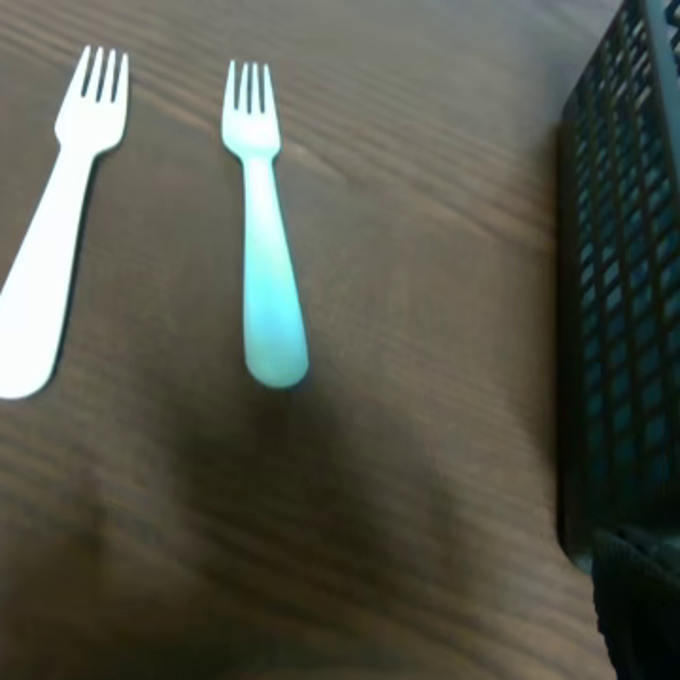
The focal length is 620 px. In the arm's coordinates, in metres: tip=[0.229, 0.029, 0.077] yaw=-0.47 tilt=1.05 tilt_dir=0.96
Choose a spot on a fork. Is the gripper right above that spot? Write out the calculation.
Fork: pixel (23, 337)
Spot straight below the gripper: (214, 634)
Offset right in the image ~ -0.071 m
Offset up in the image ~ 0.084 m
Image right, in the arm's axes = (cos(yaw), sin(yaw)) = (cos(-0.47), sin(-0.47)) = (0.892, -0.453)
Image up, in the arm's axes = (-sin(yaw), cos(yaw)) = (0.453, 0.892)
Move = offset right * image right + offset up * image up = -0.071 * (0.892, -0.453) + 0.084 * (0.453, 0.892) = (-0.025, 0.107) m
New position = tip + move = (0.229, 0.029) + (-0.025, 0.107) = (0.204, 0.136) m
Distance to move = sqrt((-0.025)**2 + 0.107**2) = 0.110 m
Lined up (within 0.02 m)? 0.110 >= 0.02, so no
